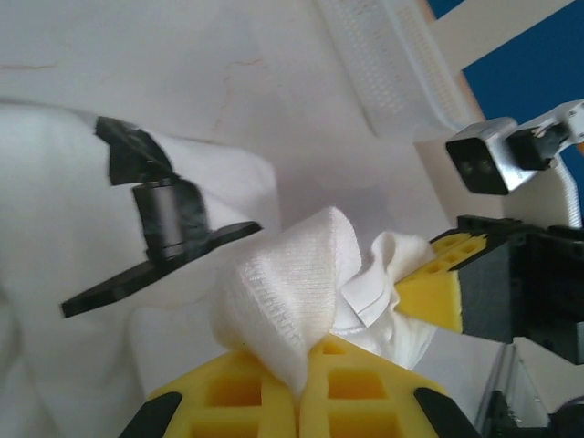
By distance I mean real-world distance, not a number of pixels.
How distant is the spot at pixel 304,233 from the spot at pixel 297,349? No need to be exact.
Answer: Approximately 27 mm.
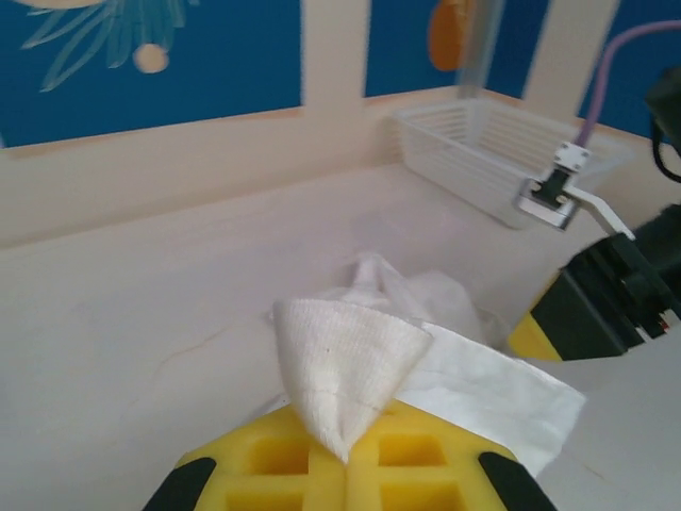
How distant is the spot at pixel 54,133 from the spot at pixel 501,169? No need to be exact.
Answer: Approximately 590 mm.
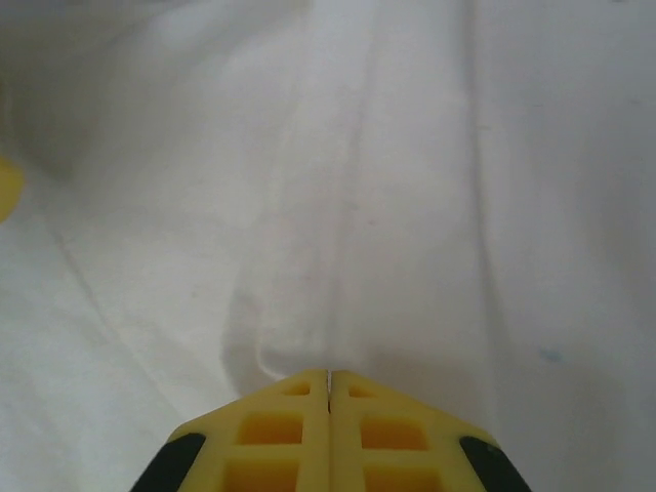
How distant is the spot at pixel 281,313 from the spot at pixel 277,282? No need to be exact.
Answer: Approximately 9 mm.
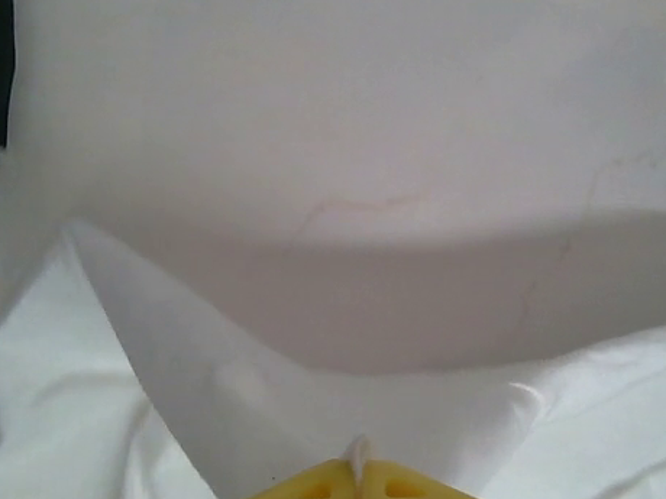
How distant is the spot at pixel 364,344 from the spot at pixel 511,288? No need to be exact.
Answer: Approximately 117 mm.
